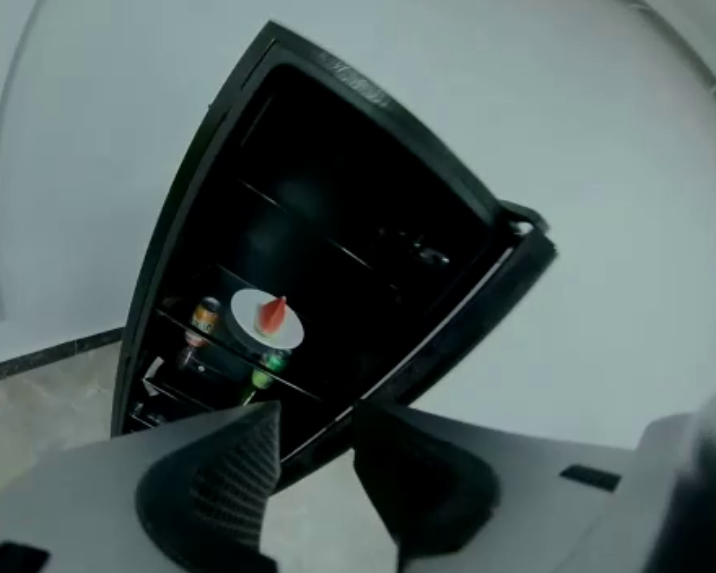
Input: Please identify which of the point at [443, 316] and the plate near [246, 310] is nearest the camera.
Output: The point at [443, 316]
Input: Tell me the distance between the camera and the point at [241, 292]. Give it in centimeters. Round it.
Output: Approx. 44 cm
Input: Find the depth of the point at [215, 137]. Give it in centimeters. Round it.
Output: Approx. 20 cm
Input: Do you think the point at [152, 295] or the point at [106, 218] is closer to the camera?
Output: The point at [152, 295]
Input: If I'm looking through this camera, how far away is the point at [145, 116]? Give it in centimeters. Round it.
Output: Approx. 36 cm
Input: How far is the point at [248, 284] from me, looking through this camera? Give it in centimeters. Round it.
Output: Approx. 51 cm
